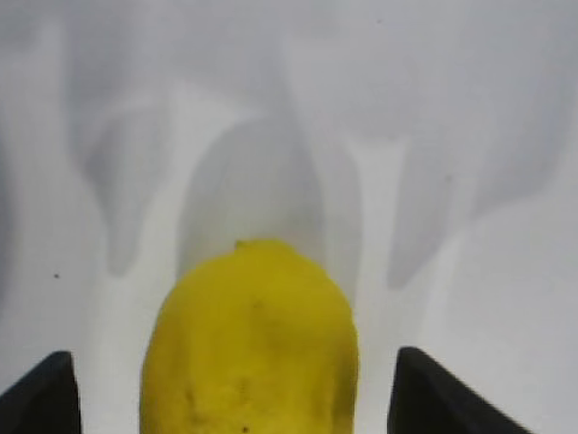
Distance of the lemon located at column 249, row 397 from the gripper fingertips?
Roughly 0.6 inches.

